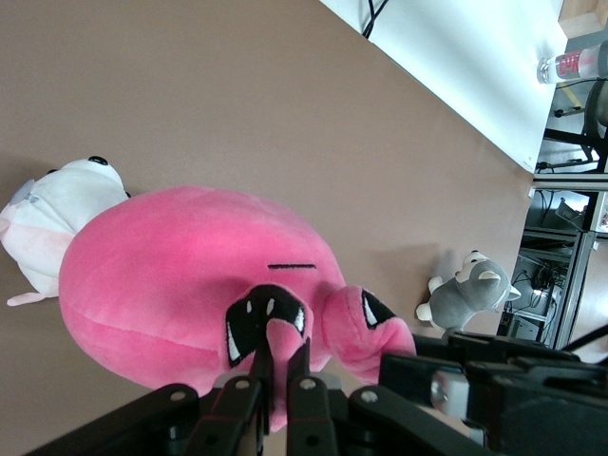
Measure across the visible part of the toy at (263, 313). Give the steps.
Physical size ≈ 16.7 cm
Opposite edges: (69, 246), (383, 355)
Apparent size = √((383 - 69)² + (355 - 246)²) = 332 px
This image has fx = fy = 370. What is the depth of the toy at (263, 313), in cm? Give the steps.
Distance from the camera = focal length · physical size / apparent size = 370 · 16.7 / 332 = 18.6 cm
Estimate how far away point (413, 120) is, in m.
0.751
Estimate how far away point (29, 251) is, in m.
0.290
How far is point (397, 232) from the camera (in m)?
0.764
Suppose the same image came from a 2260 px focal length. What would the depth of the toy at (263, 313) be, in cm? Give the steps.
Distance from the camera = focal length · physical size / apparent size = 2260 · 16.7 / 332 = 113.7 cm
